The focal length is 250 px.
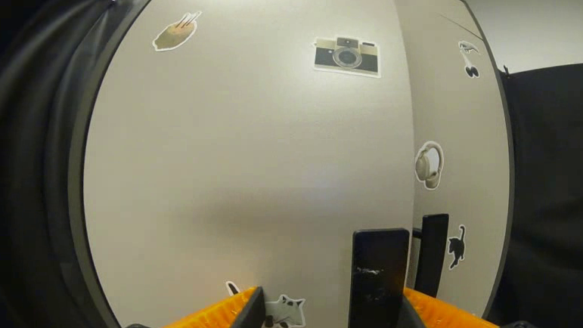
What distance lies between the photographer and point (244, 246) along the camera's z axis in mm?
142

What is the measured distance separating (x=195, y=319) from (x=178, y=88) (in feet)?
0.538

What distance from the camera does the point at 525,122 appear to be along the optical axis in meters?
0.710

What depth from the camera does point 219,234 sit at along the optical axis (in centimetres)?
14.2

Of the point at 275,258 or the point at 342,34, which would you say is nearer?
the point at 275,258

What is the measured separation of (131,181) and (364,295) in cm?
17.5

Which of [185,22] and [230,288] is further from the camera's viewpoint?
[185,22]

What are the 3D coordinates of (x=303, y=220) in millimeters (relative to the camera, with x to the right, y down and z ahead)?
(7, 39, 145)

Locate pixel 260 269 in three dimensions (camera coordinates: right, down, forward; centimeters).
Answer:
(-2.2, 7.5, 14.0)

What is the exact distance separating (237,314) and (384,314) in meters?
0.088

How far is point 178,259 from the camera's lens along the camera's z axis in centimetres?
13.9

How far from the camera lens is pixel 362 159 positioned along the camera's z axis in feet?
0.496

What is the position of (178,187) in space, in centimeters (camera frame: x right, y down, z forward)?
(-7.4, 1.6, 14.5)

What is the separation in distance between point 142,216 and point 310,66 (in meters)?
0.166

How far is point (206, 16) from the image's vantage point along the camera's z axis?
166mm

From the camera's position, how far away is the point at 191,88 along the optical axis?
6.10 inches

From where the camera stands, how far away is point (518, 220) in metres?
0.646

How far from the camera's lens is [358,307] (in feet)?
0.375

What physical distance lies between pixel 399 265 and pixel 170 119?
7.16 inches

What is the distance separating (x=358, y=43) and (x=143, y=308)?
0.291m
